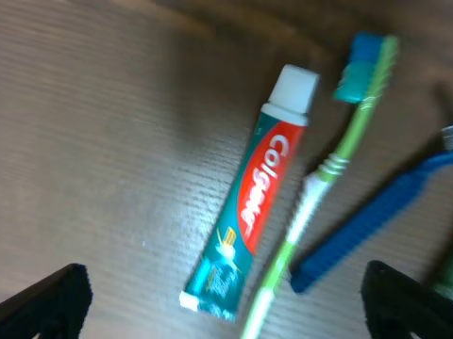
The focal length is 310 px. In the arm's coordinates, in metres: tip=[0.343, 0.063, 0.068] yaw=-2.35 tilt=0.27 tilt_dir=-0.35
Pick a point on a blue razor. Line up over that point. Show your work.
Blue razor: at (377, 221)
Spot straight below the gripper: (230, 210)
Offset right in the image ≈ 0.076 m
Offset up in the image ≈ -0.005 m
Image right, in the arm's axes = (cos(yaw), sin(yaw)) = (cos(-2.35), sin(-2.35)) = (-0.703, -0.711)
Image up, in the arm's axes = (-sin(yaw), cos(yaw)) = (0.711, -0.703)
Move = offset right × image right + offset up × image up = 0.076 × (-0.703, -0.711) + (-0.005) × (0.711, -0.703) = (-0.057, -0.051) m
Target = tip + move = (0.343, 0.063) + (-0.057, -0.051) = (0.286, 0.012) m
Length of the move = √((-0.057)² + (-0.051)²) = 0.076 m
Lined up already (within 0.02 m)? 0.076 ≥ 0.02, so no
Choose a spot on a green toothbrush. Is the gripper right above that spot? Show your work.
Green toothbrush: at (320, 174)
Spot straight below the gripper: (230, 210)
Offset right in the image ≈ 0.045 m
Offset up in the image ≈ 0.018 m
Image right, in the arm's axes = (cos(yaw), sin(yaw)) = (cos(-2.35), sin(-2.35)) = (-0.703, -0.711)
Image up, in the arm's axes = (-sin(yaw), cos(yaw)) = (0.711, -0.703)
Move = offset right × image right + offset up × image up = 0.045 × (-0.703, -0.711) + 0.018 × (0.711, -0.703) = (-0.019, -0.045) m
Target = tip + move = (0.343, 0.063) + (-0.019, -0.045) = (0.324, 0.018) m
Length of the move = √((-0.019)² + (-0.045)²) = 0.049 m
Lined up (within 0.02 m)? 0.049 ≥ 0.02, so no
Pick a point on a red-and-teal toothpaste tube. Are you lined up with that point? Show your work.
Red-and-teal toothpaste tube: at (250, 192)
Spot straight below the gripper: (230, 210)
Offset right in the image ≈ 0.010 m
Offset up in the image ≈ 0.011 m
Image right, in the arm's axes = (cos(yaw), sin(yaw)) = (cos(-2.35), sin(-2.35)) = (-0.703, -0.711)
Image up, in the arm's axes = (-sin(yaw), cos(yaw)) = (0.711, -0.703)
Move = offset right × image right + offset up × image up = 0.010 × (-0.703, -0.711) + 0.011 × (0.711, -0.703) = (0.001, -0.015) m
Target = tip + move = (0.343, 0.063) + (0.001, -0.015) = (0.344, 0.048) m
Length of the move = √(0.001² + (-0.015)²) = 0.015 m
Lined up (within 0.02 m)? 0.015 < 0.02, so yes
